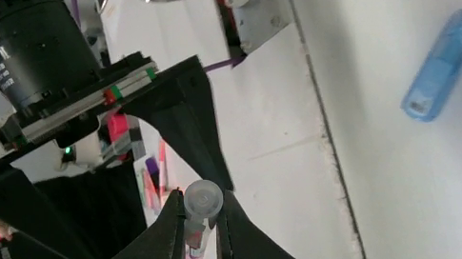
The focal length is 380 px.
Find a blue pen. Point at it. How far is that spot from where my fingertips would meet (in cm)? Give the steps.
Where the fingertips would meet: at (202, 198), depth: about 14.9 cm
Blue pen: at (438, 74), depth: about 27.4 cm
Ahead = object depth - fingertip depth = 27.4 - 14.9 = 12.5 cm
Right of the fingertips: about 17.2 cm
Down from the fingertips: about -7.3 cm
Total distance = sqrt(ahead^2 + right^2 + down^2) = sqrt(12.5^2 + 17.2^2 + (-7.3)^2) = 22.5 cm
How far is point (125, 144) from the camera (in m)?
0.870
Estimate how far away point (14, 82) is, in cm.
19.9
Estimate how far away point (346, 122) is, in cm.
36.4
